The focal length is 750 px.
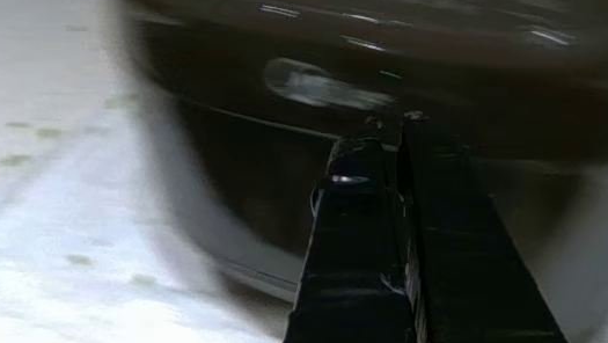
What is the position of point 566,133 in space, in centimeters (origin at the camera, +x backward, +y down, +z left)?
(-22.9, -1.2, -8.2)

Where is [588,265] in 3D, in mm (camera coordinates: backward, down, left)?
(-284, 37, -111)

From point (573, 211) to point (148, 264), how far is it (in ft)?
0.781

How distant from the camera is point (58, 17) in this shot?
2.005 feet

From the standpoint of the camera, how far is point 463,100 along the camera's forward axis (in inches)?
8.95

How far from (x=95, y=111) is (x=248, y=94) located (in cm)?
28.5

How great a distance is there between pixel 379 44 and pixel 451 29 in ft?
0.073

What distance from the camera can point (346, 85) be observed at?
23.8 centimetres

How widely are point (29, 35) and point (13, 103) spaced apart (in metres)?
0.089

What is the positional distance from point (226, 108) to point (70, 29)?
0.380 meters

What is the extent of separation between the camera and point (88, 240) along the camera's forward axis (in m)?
0.425

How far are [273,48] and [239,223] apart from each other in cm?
9.6

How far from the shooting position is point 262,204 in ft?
0.963

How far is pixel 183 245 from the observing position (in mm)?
421

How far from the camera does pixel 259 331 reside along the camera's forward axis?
37.0cm

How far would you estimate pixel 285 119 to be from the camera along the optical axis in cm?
25.5

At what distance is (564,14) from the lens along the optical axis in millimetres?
224

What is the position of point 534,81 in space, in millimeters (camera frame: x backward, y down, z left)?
(-218, -27, -69)
